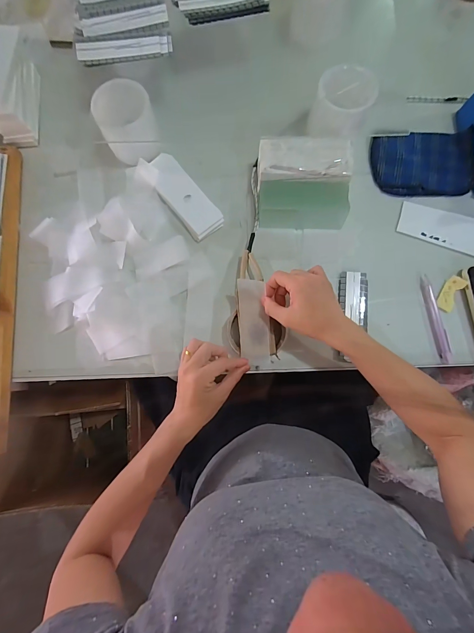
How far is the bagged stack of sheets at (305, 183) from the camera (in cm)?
48.0
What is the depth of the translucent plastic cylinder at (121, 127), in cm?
48.8
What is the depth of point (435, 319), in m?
0.468
